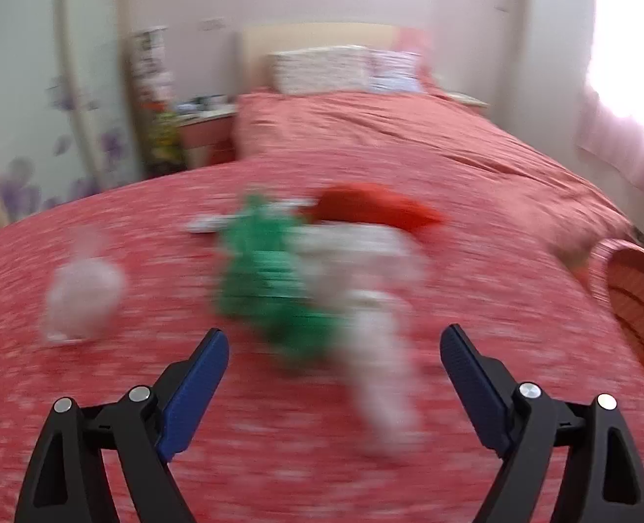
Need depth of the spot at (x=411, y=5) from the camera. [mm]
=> 1765
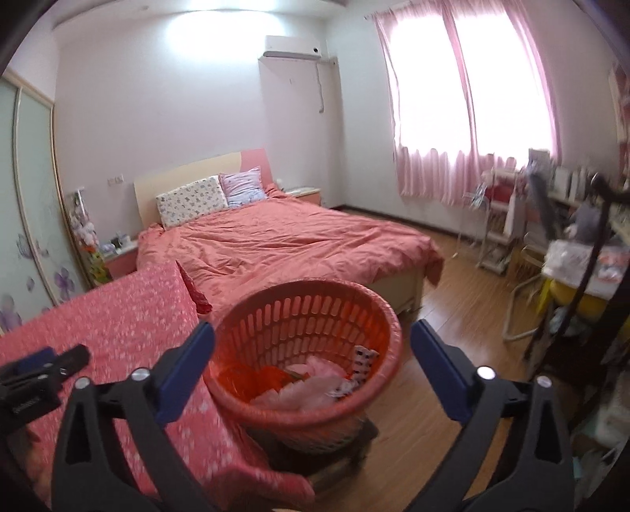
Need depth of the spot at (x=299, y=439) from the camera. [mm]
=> 247
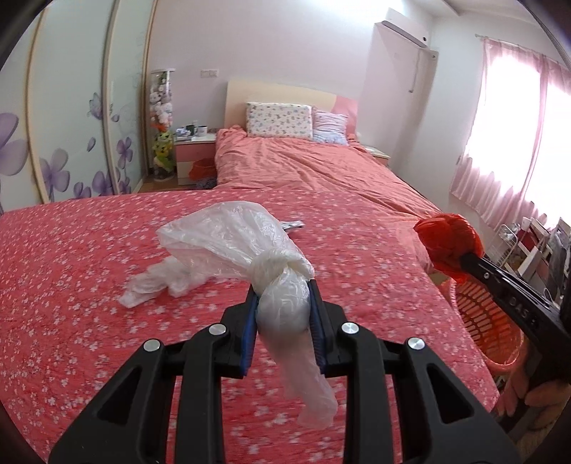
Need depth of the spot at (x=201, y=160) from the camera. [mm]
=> 1898
